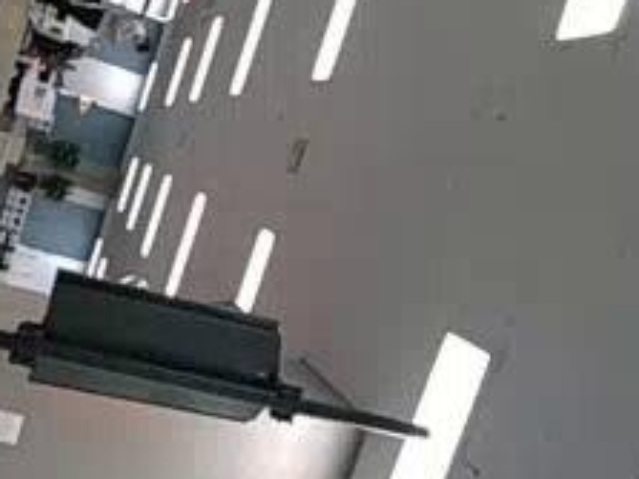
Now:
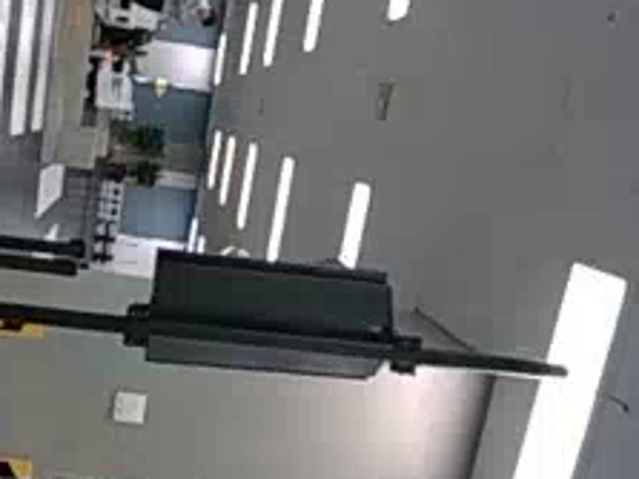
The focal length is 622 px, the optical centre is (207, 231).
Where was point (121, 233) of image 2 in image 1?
[22, 245]
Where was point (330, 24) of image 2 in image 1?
[259, 73]
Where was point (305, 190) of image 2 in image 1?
[212, 228]
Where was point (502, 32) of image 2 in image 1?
[411, 111]
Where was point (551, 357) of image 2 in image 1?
[417, 418]
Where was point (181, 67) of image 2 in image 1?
[108, 88]
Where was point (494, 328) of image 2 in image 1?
[370, 385]
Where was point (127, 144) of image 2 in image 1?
[41, 155]
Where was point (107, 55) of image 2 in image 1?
[34, 63]
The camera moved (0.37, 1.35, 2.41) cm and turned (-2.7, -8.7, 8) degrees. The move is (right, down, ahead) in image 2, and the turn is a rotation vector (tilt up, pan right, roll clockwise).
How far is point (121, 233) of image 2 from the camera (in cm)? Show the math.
Same point in image 1: (22, 245)
Lens distortion: small
Without the rotation = (22, 245) rotated by (2.7, 8.7, -8) degrees = (122, 234)
Parallax in x = 122 − 121 = 1 px, too small to triangulate
Depth by eye ≈ 937.2 cm
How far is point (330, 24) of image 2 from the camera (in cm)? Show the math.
Same point in image 1: (259, 73)
Lens distortion: small
Without the rotation = (259, 73) rotated by (2.7, 8.7, -8) degrees = (331, 25)
Parallax in x = 331 − 330 = 1 px, too small to triangulate
Depth by eye ≈ 564.8 cm
